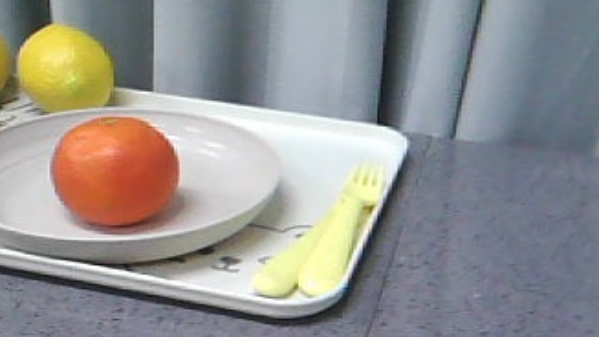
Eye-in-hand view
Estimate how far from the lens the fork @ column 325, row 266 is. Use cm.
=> About 48.8 centimetres
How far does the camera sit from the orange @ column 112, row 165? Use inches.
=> About 19.5 inches
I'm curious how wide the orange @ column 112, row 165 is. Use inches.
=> About 2.8 inches
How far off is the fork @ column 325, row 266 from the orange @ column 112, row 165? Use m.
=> About 0.129 metres
